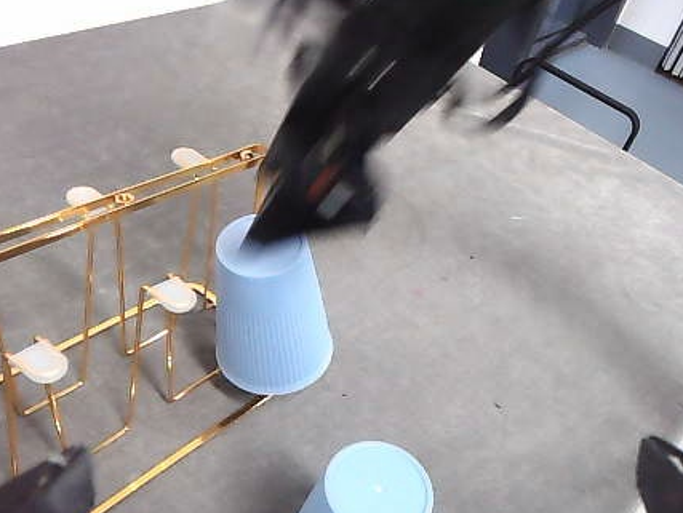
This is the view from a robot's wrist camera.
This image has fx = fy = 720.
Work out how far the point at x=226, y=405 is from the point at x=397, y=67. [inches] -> 11.5
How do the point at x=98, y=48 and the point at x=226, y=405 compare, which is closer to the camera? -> point at x=226, y=405
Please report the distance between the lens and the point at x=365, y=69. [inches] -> 14.4
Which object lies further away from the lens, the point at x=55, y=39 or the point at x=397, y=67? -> point at x=55, y=39
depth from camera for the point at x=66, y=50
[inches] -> 34.1
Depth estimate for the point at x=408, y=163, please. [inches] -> 33.4
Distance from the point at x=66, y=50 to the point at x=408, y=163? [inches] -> 16.4
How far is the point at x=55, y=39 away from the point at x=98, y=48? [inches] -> 1.9
